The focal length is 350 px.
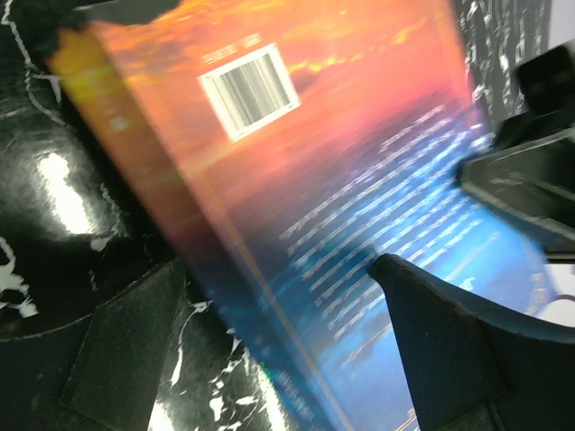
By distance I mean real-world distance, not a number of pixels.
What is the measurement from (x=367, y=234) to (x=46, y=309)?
0.404 feet

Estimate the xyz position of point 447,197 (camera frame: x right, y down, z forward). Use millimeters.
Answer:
(73, -8, 159)

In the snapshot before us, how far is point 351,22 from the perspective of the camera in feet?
0.411

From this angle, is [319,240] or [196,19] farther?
[319,240]

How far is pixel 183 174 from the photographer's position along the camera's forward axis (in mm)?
100

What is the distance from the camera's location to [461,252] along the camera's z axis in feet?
0.540

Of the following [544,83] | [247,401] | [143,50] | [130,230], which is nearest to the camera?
[143,50]

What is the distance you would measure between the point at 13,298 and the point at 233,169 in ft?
0.298

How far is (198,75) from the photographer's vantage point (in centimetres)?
9.9

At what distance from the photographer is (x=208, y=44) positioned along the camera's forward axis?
9.9 cm

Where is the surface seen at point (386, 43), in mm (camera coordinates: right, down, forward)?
(38, -66, 135)

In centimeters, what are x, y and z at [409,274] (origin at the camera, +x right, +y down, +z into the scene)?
(4.1, 2.0, 11.7)

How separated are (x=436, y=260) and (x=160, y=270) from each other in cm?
11.7

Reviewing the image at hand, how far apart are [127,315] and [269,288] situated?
45mm

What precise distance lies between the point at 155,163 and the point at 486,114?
386 mm

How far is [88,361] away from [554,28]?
66.9 cm

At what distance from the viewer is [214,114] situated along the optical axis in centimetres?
10.2

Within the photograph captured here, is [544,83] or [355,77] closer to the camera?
[355,77]

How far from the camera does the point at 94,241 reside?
0.446 ft

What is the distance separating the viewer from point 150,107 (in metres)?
0.093

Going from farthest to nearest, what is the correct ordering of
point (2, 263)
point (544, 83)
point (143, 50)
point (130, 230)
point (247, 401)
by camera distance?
point (544, 83), point (247, 401), point (130, 230), point (2, 263), point (143, 50)

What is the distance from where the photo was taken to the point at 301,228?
12.1 centimetres

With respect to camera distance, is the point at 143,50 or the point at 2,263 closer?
the point at 143,50
